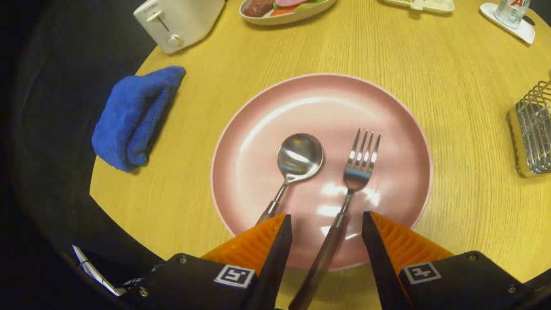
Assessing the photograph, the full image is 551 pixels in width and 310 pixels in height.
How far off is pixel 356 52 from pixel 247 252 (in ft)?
0.859

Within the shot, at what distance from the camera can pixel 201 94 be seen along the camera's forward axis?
0.286 m

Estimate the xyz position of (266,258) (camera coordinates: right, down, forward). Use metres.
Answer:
(-0.008, 0.060, 0.097)

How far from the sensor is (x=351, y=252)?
0.147 metres

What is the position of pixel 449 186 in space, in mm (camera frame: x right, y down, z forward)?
(153, 38, 145)

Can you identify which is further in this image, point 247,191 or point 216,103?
point 216,103

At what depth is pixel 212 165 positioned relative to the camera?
8.12 inches

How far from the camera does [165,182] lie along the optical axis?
0.857 feet

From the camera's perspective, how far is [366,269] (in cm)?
15.0

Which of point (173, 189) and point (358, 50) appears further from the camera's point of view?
point (173, 189)

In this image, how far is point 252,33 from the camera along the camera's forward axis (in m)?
0.300

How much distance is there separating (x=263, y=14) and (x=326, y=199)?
345 mm

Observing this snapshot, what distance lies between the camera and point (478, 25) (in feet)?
0.541

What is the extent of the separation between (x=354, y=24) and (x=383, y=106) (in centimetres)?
18.0

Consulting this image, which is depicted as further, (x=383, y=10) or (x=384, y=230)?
(x=383, y=10)

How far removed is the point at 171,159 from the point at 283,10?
309 mm

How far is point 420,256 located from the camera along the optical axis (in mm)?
75
